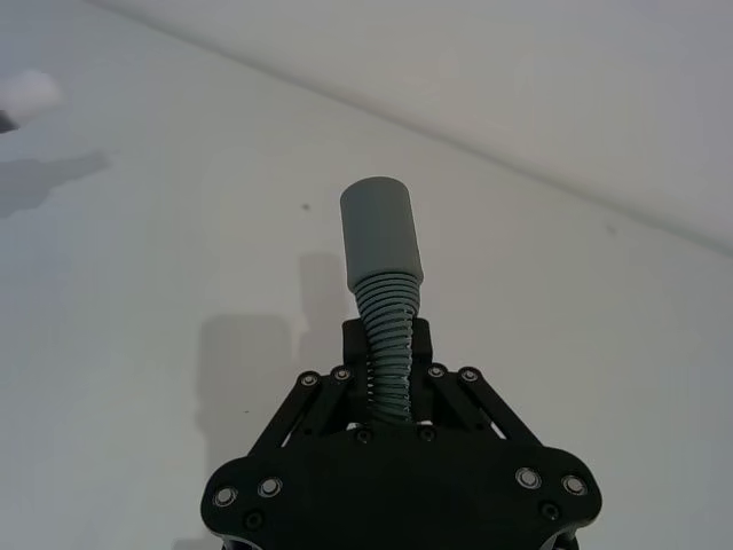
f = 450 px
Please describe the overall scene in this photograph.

A gripper reaches in from the bottom edge and holds a grey object with a smooth cylindrical end and a ribbed, coiled section. The background is a plain pale surface with soft shadows and a faint diagonal line across it. Part of a blurry whitish object is visible at the left edge.

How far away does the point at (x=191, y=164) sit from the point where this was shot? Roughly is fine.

301 millimetres

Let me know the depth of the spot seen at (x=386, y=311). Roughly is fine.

163 millimetres

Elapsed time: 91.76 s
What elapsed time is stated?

91.76 seconds

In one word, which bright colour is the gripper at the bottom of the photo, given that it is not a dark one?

Black

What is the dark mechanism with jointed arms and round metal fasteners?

It is a robotic gripper.

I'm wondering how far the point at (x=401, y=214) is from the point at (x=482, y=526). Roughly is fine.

112 millimetres

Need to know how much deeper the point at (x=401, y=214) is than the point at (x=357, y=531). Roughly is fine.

81 millimetres

